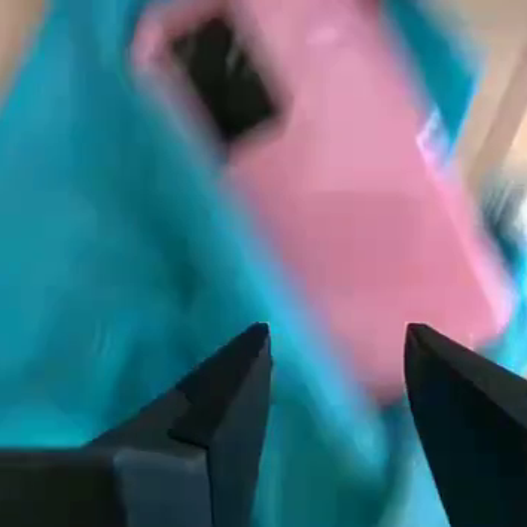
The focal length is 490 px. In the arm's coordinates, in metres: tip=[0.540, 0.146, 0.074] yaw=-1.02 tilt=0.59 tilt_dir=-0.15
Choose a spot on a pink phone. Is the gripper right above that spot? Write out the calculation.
Pink phone: at (282, 72)
Spot straight below the gripper: (255, 334)
Error right in the picture ≈ 0.005 m
Error up in the picture ≈ 0.093 m
Picture right, in the arm's axes = (cos(yaw), sin(yaw)) = (cos(-1.02), sin(-1.02)) = (0.523, -0.852)
Picture up, in the arm's axes = (-sin(yaw), cos(yaw)) = (0.852, 0.523)
Move = error right × picture right + error up × picture up = 0.005 × (0.523, -0.852) + 0.093 × (0.852, 0.523) = (0.082, 0.044) m
New position = tip + move = (0.540, 0.146) + (0.082, 0.044) = (0.622, 0.190) m
Length of the move = √(0.082² + 0.044²) = 0.093 m
Lined up (within 0.02 m)? 0.093 ≥ 0.02, so no
